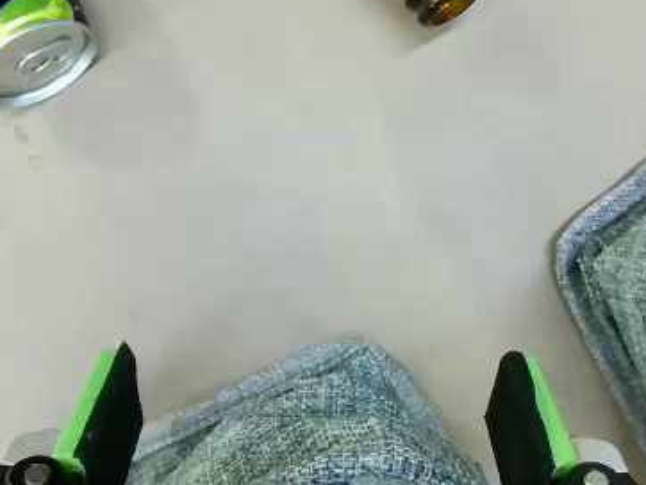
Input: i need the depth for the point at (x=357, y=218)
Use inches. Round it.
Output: 10
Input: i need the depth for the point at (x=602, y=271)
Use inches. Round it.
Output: 8
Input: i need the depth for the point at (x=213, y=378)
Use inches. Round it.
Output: 10
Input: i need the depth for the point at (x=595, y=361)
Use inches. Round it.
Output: 9
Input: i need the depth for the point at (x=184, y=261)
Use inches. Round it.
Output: 10
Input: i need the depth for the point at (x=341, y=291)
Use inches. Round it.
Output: 10
